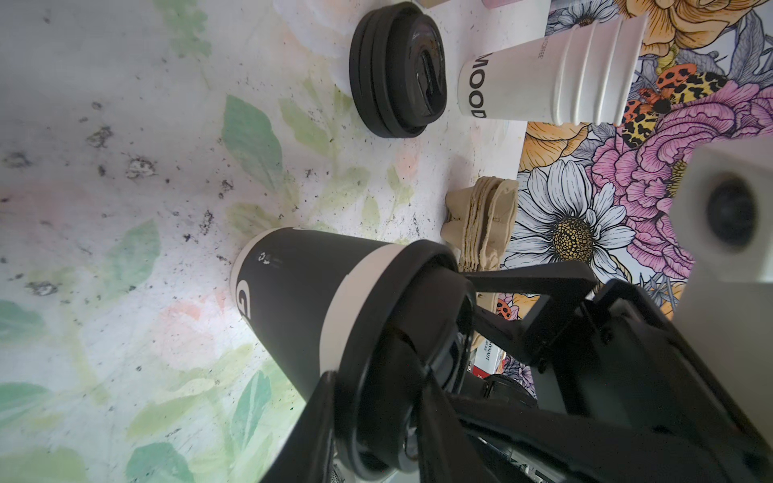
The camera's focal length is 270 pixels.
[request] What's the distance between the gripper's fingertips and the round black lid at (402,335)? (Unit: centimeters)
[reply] ~2.3 cm
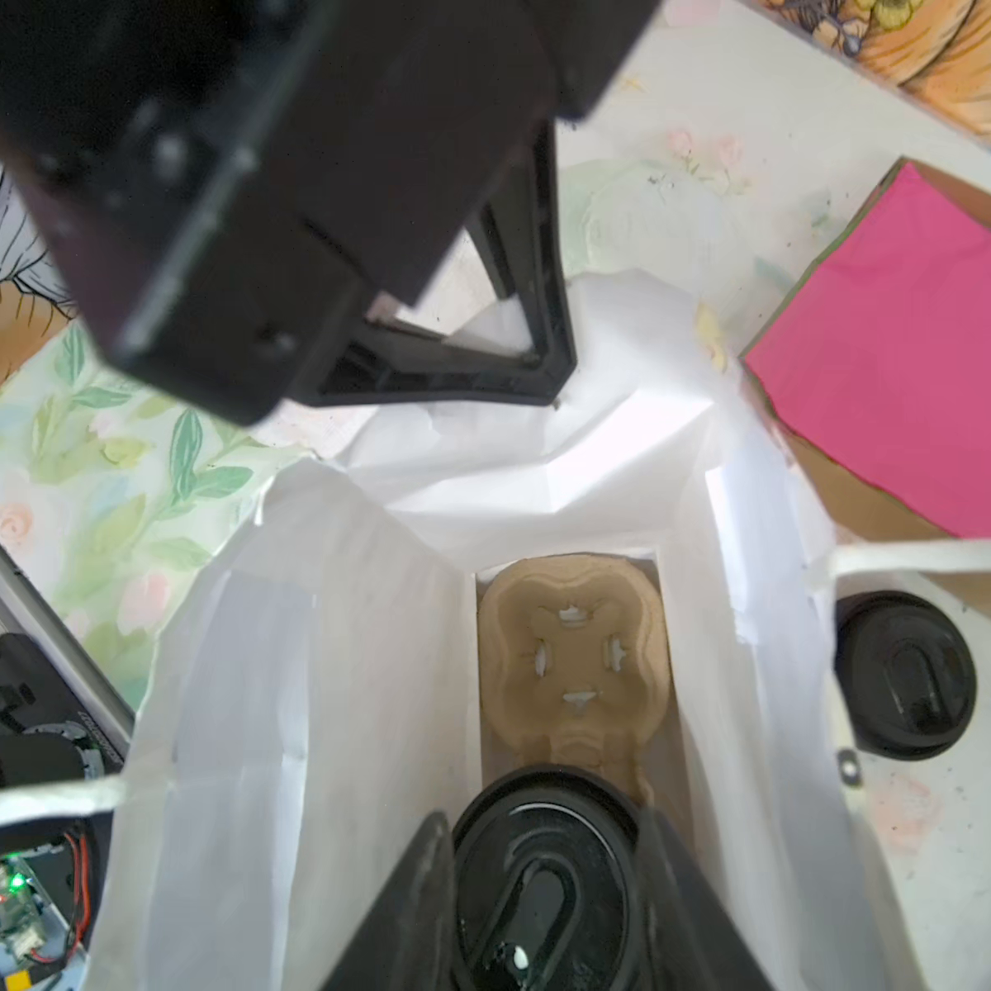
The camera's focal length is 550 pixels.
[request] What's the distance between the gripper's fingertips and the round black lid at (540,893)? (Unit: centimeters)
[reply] ~12.8 cm
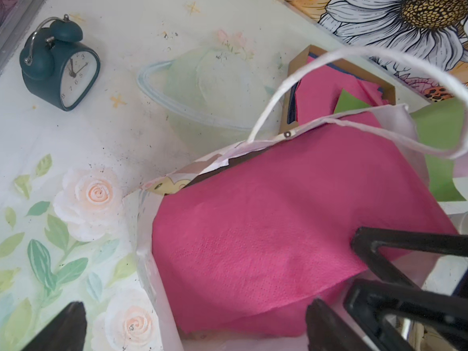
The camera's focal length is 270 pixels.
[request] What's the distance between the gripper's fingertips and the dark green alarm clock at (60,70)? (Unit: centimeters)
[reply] ~30.8 cm
